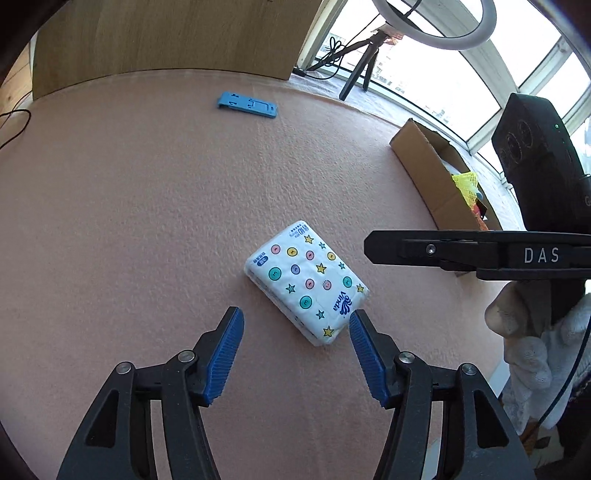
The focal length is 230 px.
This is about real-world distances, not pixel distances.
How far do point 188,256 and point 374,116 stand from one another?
17.30 inches

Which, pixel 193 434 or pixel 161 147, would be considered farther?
pixel 161 147

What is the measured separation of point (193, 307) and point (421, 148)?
353 mm

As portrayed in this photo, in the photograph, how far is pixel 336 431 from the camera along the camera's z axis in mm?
124

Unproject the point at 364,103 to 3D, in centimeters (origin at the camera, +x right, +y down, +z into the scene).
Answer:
(15.2, -33.2, 41.5)

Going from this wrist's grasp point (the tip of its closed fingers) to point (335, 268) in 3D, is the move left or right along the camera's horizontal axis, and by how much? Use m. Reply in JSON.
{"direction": "right", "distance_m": 0.026}

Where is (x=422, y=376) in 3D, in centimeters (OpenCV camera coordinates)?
(4.4, 4.4, 6.2)

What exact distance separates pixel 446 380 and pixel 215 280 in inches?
5.57

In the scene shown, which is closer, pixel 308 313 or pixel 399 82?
pixel 308 313

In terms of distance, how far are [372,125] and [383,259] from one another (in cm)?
35.0

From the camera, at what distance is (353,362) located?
0.154 metres

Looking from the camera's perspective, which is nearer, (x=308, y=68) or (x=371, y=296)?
(x=371, y=296)

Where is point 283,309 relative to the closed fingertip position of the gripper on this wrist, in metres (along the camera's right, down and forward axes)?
(-0.008, 0.002, 0.009)

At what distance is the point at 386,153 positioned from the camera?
320 millimetres

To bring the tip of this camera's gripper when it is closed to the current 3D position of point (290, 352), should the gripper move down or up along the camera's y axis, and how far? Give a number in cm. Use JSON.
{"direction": "down", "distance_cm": 3.3}

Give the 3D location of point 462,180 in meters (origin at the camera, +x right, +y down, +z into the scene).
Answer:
(0.222, -0.096, 0.234)

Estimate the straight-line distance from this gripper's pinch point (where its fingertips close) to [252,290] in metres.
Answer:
0.037

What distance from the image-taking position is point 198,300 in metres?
0.135

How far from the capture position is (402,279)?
21.0 centimetres

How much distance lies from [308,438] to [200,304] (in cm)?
11.8

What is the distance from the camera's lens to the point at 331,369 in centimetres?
14.6

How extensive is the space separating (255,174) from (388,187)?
17.6 centimetres

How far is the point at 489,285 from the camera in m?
0.299

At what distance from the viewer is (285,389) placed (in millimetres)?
129

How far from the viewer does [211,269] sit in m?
0.147

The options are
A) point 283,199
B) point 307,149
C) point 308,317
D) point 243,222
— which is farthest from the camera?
point 307,149

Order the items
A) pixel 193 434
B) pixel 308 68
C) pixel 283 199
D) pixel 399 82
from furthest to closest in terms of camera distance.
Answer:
pixel 399 82 → pixel 308 68 → pixel 283 199 → pixel 193 434
